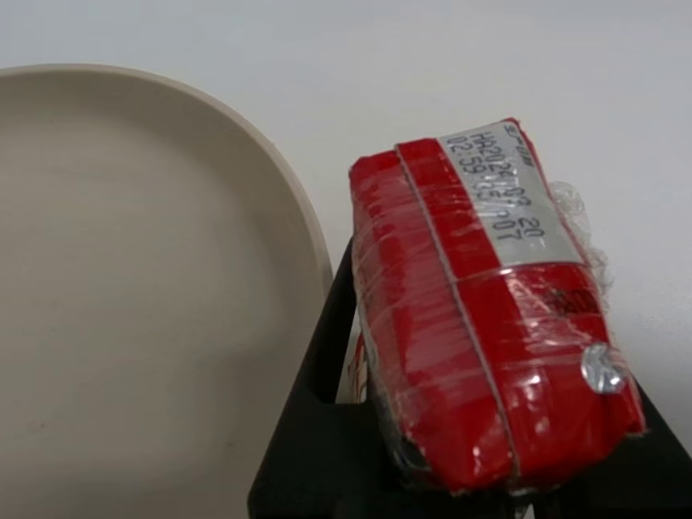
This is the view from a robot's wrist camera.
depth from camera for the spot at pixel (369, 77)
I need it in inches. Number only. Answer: 8.6
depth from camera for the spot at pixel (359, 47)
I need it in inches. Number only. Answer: 9.0
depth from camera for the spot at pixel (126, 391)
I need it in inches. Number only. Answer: 6.7
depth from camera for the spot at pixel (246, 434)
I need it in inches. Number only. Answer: 6.1
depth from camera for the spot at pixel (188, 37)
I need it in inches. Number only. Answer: 9.8
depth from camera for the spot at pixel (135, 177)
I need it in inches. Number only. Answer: 8.1
